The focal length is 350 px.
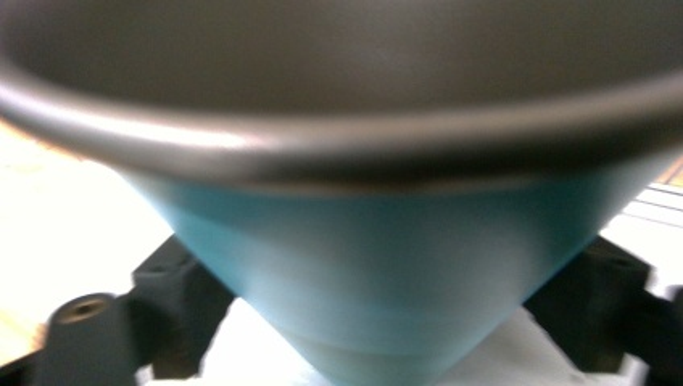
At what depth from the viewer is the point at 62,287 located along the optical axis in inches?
6.26

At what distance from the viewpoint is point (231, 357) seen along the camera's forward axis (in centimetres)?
13.5

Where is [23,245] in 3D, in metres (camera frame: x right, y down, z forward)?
(-0.161, 0.026, 0.176)

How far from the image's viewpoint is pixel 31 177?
21.1cm

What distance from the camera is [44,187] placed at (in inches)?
8.05

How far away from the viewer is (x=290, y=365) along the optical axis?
131 millimetres

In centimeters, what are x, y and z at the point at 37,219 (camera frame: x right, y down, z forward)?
(-16.3, 1.4, 18.7)

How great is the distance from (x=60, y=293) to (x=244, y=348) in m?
0.09

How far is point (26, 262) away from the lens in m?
0.17

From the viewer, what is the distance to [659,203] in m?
0.17

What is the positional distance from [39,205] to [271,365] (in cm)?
16.7

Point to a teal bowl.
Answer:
(387,266)

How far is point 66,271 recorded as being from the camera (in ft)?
0.54
